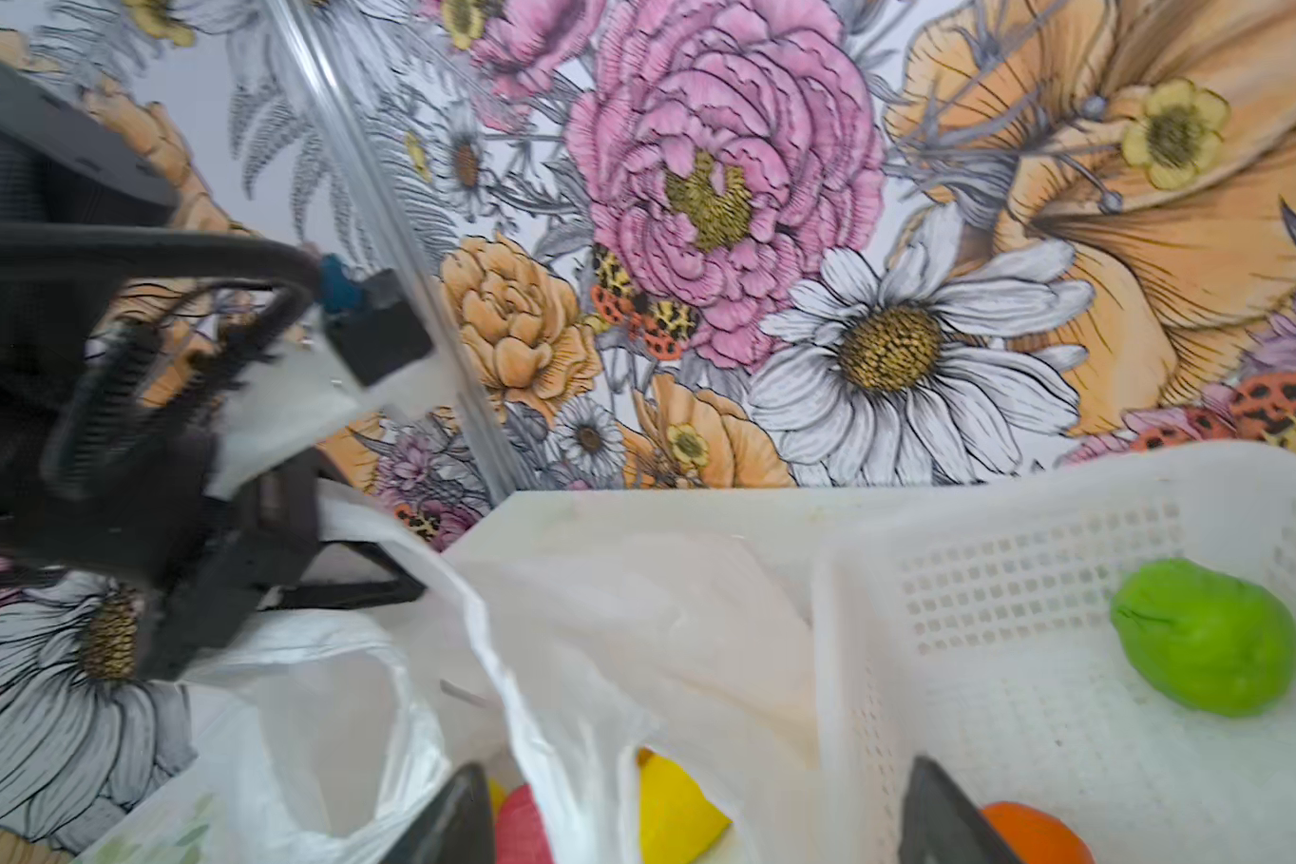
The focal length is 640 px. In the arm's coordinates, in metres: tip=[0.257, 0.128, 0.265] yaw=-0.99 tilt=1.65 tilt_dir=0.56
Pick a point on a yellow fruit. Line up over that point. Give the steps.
Yellow fruit: pixel (680, 815)
Spot straight below the gripper: below the picture
Offset right in the picture: about -0.079 m
Offset up in the picture: about 0.191 m
Picture right, in the arm's axes = (cos(yaw), sin(yaw)) = (cos(-0.99), sin(-0.99)) = (0.549, -0.836)
Picture up, in the arm's axes = (-sin(yaw), cos(yaw)) = (0.836, 0.549)
Move = offset right * picture right + offset up * picture up = -0.079 * (0.549, -0.836) + 0.191 * (0.836, 0.549) = (0.116, 0.171) m
Goal = tip + move = (0.257, 0.128) + (0.116, 0.171) = (0.373, 0.299) m
Length of the move = sqrt(0.116^2 + 0.171^2) = 0.207 m
Lined up before the move (within 0.02 m)? 0.207 >= 0.02, so no
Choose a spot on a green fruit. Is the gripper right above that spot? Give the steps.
Green fruit: pixel (1202, 652)
Spot straight below the gripper: below the picture
Offset right in the picture: about 0.202 m
Offset up in the picture: about 0.183 m
Picture right, in the arm's axes = (cos(yaw), sin(yaw)) = (cos(-0.99), sin(-0.99)) = (0.549, -0.836)
Picture up, in the arm's axes = (-sin(yaw), cos(yaw)) = (0.836, 0.549)
Move = offset right * picture right + offset up * picture up = 0.202 * (0.549, -0.836) + 0.183 * (0.836, 0.549) = (0.264, -0.068) m
Goal = tip + move = (0.257, 0.128) + (0.264, -0.068) = (0.521, 0.060) m
Length of the move = sqrt(0.264^2 + (-0.068)^2) = 0.273 m
Lined up (within 0.02 m)? 0.273 >= 0.02, so no
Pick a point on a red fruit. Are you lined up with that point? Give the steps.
Red fruit: pixel (525, 853)
Spot straight below the gripper: below the picture
Offset right in the picture: about -0.165 m
Offset up in the picture: about 0.177 m
Picture right, in the arm's axes = (cos(yaw), sin(yaw)) = (cos(-0.99), sin(-0.99)) = (0.549, -0.836)
Picture up, in the arm's axes = (-sin(yaw), cos(yaw)) = (0.836, 0.549)
Move = offset right * picture right + offset up * picture up = -0.165 * (0.549, -0.836) + 0.177 * (0.836, 0.549) = (0.057, 0.235) m
Goal = tip + move = (0.257, 0.128) + (0.057, 0.235) = (0.314, 0.363) m
Length of the move = sqrt(0.057^2 + 0.235^2) = 0.242 m
Lined up (within 0.02 m)? 0.242 >= 0.02, so no
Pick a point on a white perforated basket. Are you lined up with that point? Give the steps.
White perforated basket: pixel (828, 667)
Spot straight below the gripper: below the picture
Offset right in the picture: about 0.022 m
Offset up in the picture: about 0.189 m
Picture right, in the arm's axes = (cos(yaw), sin(yaw)) = (cos(-0.99), sin(-0.99)) = (0.549, -0.836)
Picture up, in the arm's axes = (-sin(yaw), cos(yaw)) = (0.836, 0.549)
Move = offset right * picture right + offset up * picture up = 0.022 * (0.549, -0.836) + 0.189 * (0.836, 0.549) = (0.170, 0.085) m
Goal = tip + move = (0.257, 0.128) + (0.170, 0.085) = (0.427, 0.213) m
Length of the move = sqrt(0.170^2 + 0.085^2) = 0.190 m
Lined up (within 0.02 m)? 0.190 >= 0.02, so no
